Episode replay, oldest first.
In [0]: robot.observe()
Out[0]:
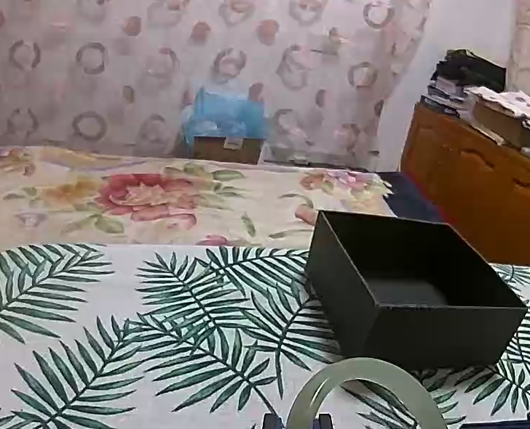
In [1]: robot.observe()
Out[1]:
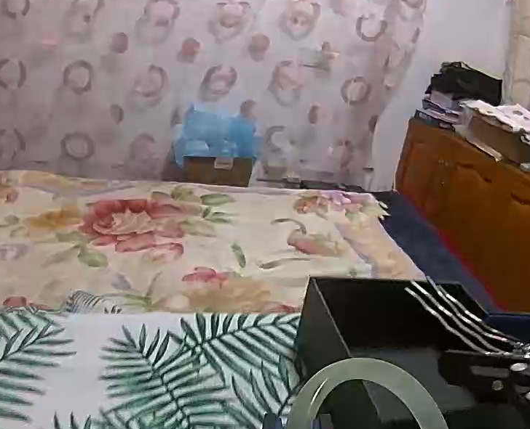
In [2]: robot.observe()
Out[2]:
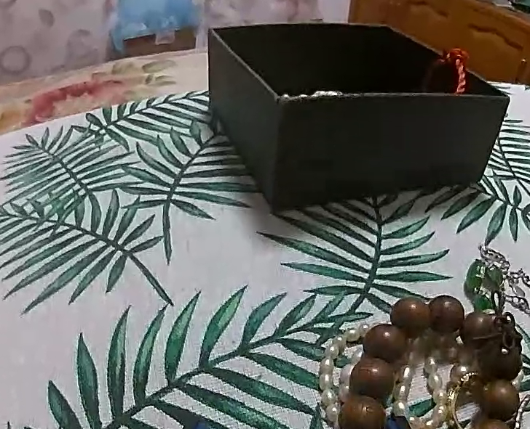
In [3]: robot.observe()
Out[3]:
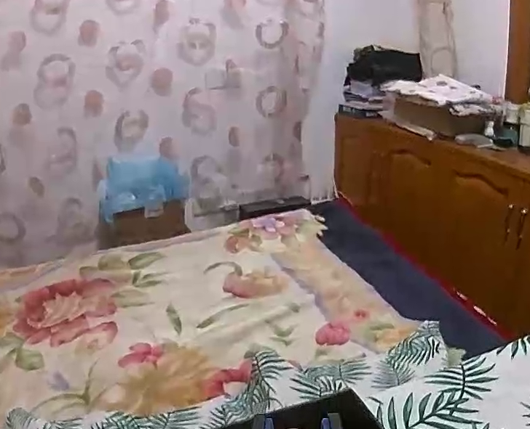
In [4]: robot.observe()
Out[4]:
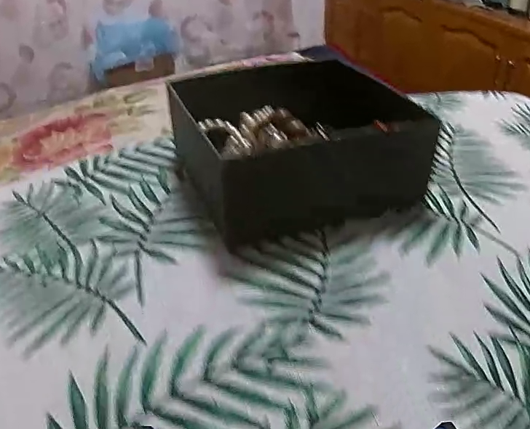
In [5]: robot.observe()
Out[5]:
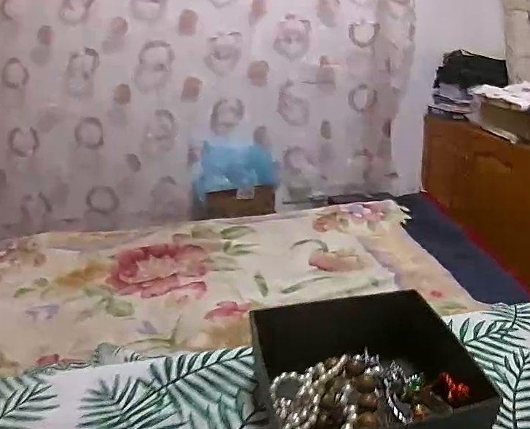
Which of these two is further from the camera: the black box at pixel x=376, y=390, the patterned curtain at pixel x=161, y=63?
patterned curtain

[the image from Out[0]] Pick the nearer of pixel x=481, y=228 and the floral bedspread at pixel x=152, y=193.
floral bedspread at pixel x=152, y=193

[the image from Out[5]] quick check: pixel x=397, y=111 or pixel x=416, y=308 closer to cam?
pixel x=416, y=308

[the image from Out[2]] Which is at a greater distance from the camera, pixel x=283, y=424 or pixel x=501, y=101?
pixel x=501, y=101

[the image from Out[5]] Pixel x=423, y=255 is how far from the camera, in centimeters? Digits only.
116

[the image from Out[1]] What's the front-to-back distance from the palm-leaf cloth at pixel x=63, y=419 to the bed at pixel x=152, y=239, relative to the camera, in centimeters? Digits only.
83

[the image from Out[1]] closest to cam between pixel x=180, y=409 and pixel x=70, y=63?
pixel x=180, y=409

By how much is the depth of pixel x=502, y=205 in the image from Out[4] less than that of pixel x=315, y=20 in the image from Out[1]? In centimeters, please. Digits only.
168

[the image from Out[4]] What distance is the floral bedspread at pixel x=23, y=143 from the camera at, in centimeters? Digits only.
106

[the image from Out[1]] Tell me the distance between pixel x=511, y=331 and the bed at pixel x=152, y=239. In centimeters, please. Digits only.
92

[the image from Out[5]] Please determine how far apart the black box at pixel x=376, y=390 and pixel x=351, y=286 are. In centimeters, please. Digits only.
76

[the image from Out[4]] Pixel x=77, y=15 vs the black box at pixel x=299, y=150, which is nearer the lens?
black box at pixel x=299, y=150

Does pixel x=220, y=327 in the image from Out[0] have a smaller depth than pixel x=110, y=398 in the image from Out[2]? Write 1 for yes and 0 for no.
0

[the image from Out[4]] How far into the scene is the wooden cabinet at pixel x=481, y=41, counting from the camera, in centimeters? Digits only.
139

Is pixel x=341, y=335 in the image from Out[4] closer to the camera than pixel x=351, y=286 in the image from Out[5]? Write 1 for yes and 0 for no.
1

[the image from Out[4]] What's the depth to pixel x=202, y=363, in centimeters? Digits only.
18

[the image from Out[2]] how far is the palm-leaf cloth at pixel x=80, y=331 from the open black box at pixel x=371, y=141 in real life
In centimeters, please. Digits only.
14

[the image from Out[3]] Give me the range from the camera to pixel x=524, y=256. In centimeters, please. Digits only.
130

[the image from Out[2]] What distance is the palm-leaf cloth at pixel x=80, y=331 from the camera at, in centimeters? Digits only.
15

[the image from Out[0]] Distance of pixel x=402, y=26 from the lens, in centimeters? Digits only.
207

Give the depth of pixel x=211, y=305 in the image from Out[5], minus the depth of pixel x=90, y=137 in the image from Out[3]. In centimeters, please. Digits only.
-87

